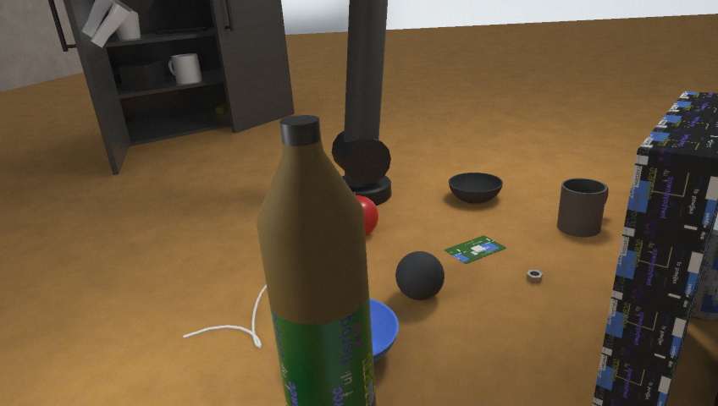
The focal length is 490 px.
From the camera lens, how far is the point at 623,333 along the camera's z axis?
0.407 metres

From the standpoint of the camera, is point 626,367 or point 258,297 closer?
point 626,367

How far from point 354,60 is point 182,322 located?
531 mm

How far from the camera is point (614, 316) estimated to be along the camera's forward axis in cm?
40.7

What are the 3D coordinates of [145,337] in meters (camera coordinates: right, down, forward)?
(-0.278, 0.176, 0.635)

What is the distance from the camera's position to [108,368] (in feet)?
1.923

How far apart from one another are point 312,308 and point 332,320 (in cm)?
2.0

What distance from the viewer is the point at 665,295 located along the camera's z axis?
14.76 inches

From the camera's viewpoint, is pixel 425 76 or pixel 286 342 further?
pixel 425 76

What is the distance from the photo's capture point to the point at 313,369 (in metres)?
0.410

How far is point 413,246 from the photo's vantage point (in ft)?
2.660

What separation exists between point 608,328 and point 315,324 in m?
0.248

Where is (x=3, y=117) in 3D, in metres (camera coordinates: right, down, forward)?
(-1.458, -0.349, 2.001)

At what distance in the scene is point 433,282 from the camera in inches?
25.16

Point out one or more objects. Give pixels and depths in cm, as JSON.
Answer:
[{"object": "mug", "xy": [582, 206], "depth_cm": 78.4}, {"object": "ball", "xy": [420, 275], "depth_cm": 63.5}, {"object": "bowl", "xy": [475, 184], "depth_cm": 100.0}]

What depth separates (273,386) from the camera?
0.543 metres

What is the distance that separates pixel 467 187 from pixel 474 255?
257 mm

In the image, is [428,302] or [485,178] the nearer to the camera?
[428,302]
